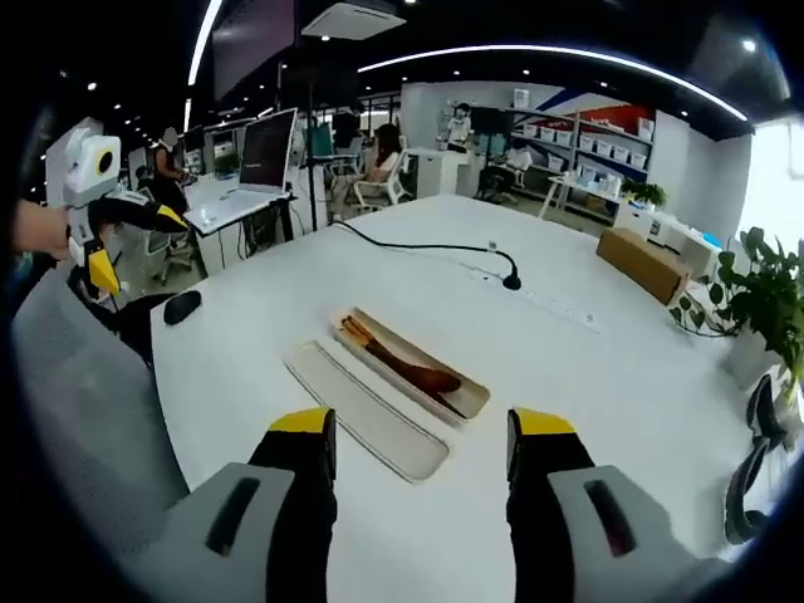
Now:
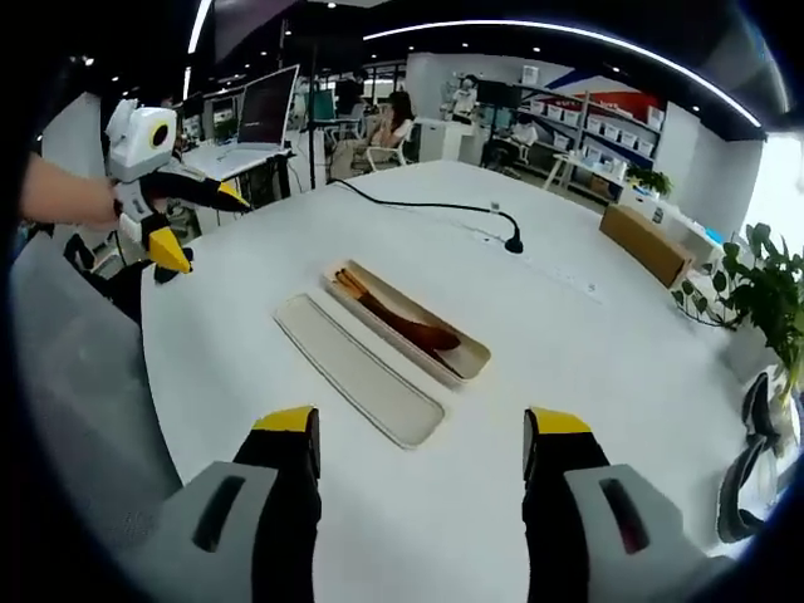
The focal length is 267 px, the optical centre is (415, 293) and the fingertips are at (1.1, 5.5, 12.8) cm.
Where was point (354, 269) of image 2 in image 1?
[359, 316]
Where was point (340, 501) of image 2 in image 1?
[353, 529]
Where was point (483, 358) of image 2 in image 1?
[482, 398]
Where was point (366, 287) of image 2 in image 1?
[371, 333]
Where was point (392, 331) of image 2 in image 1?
[397, 375]
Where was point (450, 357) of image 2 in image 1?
[452, 398]
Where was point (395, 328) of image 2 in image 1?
[399, 373]
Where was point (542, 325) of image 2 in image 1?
[540, 361]
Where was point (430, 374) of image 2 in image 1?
[434, 415]
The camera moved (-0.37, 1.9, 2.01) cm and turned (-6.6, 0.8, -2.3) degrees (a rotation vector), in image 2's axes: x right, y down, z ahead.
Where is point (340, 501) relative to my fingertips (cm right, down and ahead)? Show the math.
In image 1: (353, 529)
Lens distortion: too large to triangulate
Depth ≈ 15.7 cm
Right of the camera ≈ -6.0 cm
Down from the camera ≈ 16.6 cm
From the fingertips = (right, down, depth) - fingertips = (-6.0, 16.6, 15.7) - (1.1, 5.5, 12.8) = (-7.1, 11.1, 2.9) cm
Between the fingers? no
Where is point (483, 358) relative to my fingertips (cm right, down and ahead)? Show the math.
In image 1: (482, 398)
Lens distortion: too large to triangulate
Depth ≈ 25.3 cm
Right of the camera ≈ 6.6 cm
Down from the camera ≈ 6.5 cm
From the fingertips = (right, down, depth) - fingertips = (6.6, 6.5, 25.3) - (1.1, 5.5, 12.8) = (5.5, 1.0, 12.5) cm
Between the fingers? no
